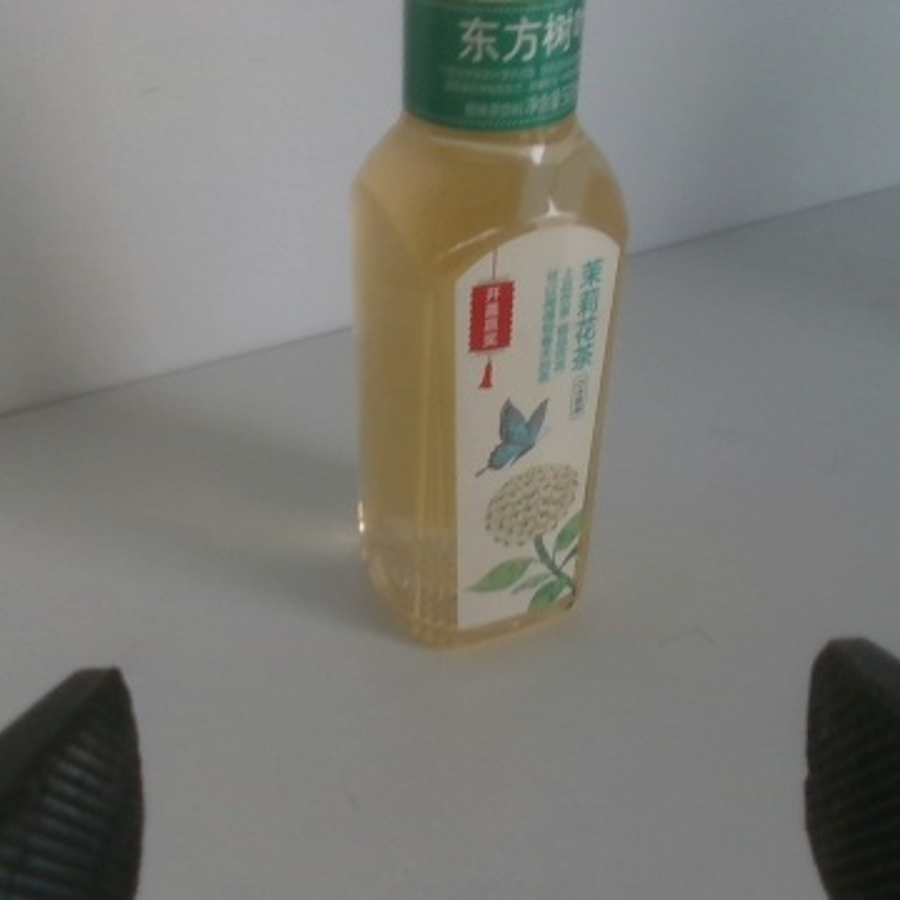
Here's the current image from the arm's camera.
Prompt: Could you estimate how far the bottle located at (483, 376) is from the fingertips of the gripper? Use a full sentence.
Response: The bottle located at (483, 376) is located 16.4cm from the end effector's fingertips.

